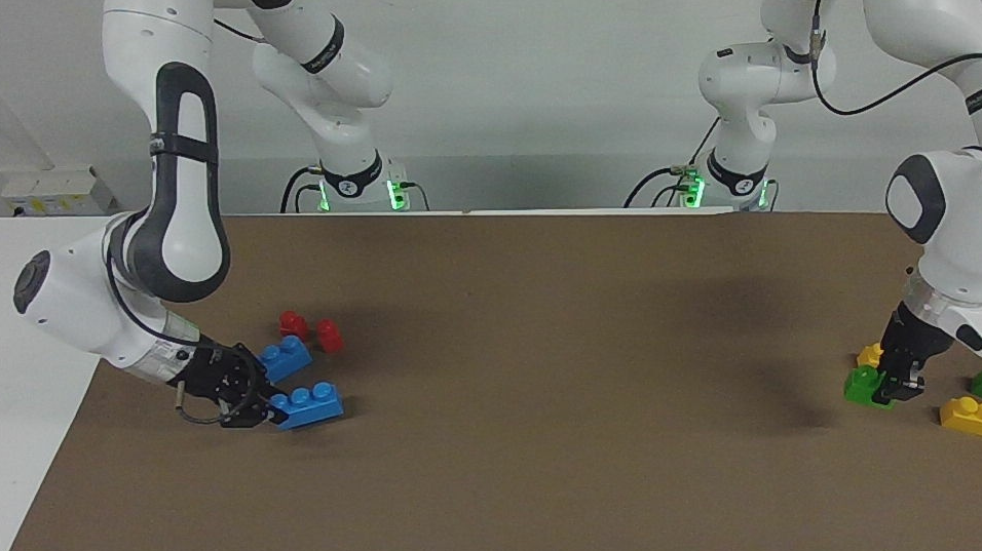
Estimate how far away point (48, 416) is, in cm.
96.8
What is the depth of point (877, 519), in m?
0.897
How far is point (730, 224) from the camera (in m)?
1.237
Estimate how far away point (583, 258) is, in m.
1.180
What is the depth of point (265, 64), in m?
1.097
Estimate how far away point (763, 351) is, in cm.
106.2
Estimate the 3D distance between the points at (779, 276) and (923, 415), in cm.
33.0
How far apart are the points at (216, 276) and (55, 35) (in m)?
1.355
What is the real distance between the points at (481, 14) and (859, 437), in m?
1.285
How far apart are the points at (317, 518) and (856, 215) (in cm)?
111.7
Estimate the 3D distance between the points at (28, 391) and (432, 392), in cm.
63.3
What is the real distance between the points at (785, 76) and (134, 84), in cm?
98.7
